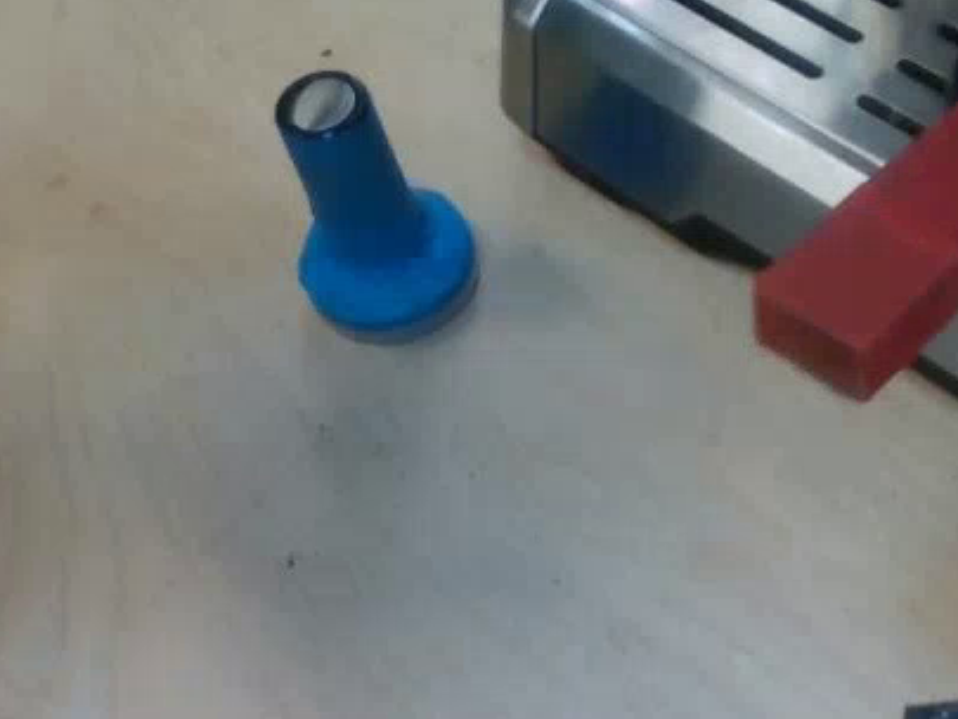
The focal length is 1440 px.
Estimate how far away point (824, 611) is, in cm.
35.9
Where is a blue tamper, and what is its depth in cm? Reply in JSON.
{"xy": [367, 214], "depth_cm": 39.2}
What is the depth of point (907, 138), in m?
0.359
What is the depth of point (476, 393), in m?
0.407
